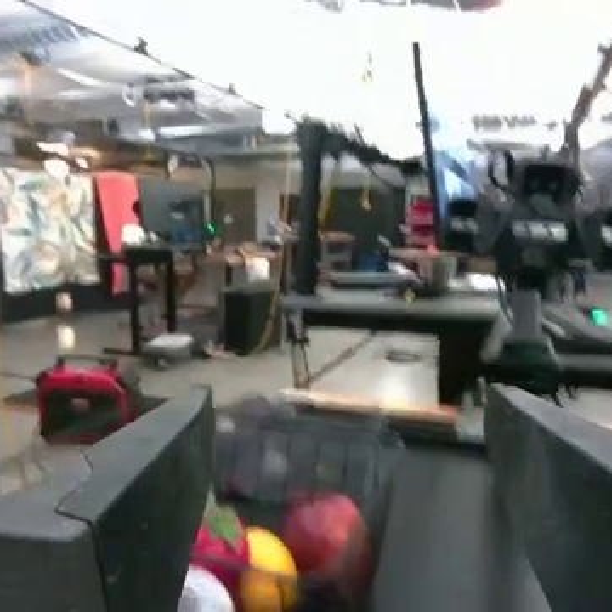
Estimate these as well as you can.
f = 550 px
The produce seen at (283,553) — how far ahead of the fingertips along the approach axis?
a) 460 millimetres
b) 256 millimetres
b
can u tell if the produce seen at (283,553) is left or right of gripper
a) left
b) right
a
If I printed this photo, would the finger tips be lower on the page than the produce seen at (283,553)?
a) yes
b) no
b
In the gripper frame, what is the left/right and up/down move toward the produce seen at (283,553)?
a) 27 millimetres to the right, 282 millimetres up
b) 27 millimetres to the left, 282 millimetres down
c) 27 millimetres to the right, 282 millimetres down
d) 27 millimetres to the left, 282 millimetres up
b
